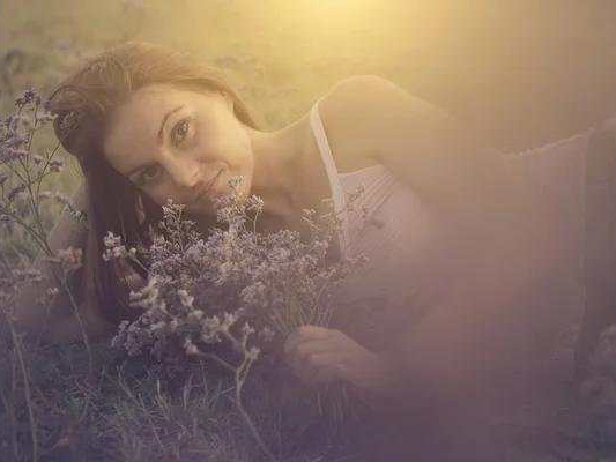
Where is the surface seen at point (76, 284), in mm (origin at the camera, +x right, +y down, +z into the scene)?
(-683, 159, 2279)

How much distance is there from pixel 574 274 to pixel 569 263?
3cm

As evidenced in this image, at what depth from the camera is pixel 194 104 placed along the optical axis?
7.19ft

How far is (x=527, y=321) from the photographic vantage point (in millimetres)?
2159

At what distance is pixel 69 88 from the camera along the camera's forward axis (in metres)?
2.20

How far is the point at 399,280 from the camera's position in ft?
7.13

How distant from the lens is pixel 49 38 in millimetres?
2249

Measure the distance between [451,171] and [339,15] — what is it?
56 cm

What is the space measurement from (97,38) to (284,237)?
801 mm

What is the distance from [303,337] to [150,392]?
0.46 metres

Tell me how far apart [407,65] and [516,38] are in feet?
1.09

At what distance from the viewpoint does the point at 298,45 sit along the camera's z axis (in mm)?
2232

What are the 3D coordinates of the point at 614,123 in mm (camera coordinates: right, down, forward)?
(897, -317, 2265)

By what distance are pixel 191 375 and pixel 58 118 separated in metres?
0.83

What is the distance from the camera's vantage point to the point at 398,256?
7.18 feet

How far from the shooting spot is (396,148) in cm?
218

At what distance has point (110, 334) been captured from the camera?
2238 mm

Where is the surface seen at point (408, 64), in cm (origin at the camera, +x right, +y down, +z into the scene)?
(29, -48, 223)
